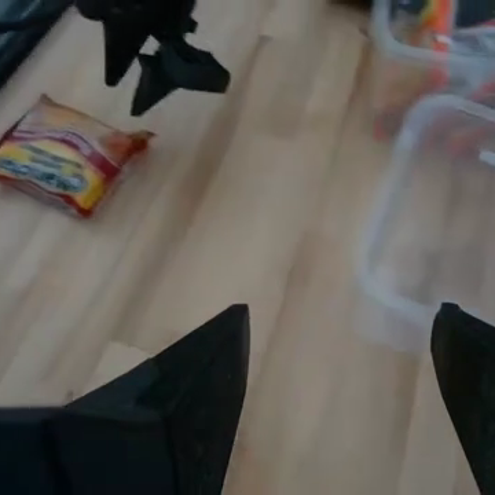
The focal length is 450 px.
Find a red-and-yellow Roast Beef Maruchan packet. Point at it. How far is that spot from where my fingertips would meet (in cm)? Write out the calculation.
Where the fingertips would meet: pixel (348, 329), depth ≈ 11.0 cm
Red-and-yellow Roast Beef Maruchan packet: pixel (61, 156), depth ≈ 43.3 cm
Forward = object depth − fingertip depth = 43.3 − 11.0 = 32.3 cm
Right of the fingertips ≈ -25.0 cm
Down from the fingertips ≈ -11.2 cm
Total distance = √(forward² + right² + down²) = √(32.3² + (-25.0)² + (-11.2)²) = 42.4 cm
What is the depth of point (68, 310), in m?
0.40
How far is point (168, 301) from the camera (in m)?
0.41
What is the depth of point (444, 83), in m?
0.41
